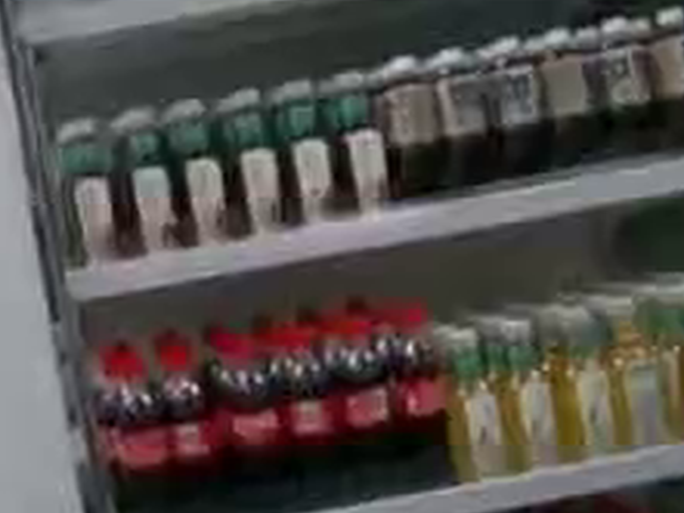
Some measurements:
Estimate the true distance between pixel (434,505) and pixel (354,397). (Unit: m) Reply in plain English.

It comes to 0.16 m.

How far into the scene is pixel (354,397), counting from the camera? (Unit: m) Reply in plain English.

Around 1.32 m.

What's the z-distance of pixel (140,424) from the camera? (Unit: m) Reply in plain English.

Close to 1.26 m.

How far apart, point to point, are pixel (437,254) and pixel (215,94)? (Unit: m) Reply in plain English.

~0.45 m

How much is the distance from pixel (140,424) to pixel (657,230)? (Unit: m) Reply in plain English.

Around 0.86 m.

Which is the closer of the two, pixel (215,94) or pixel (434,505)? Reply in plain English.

Pixel (434,505), by the look of it.

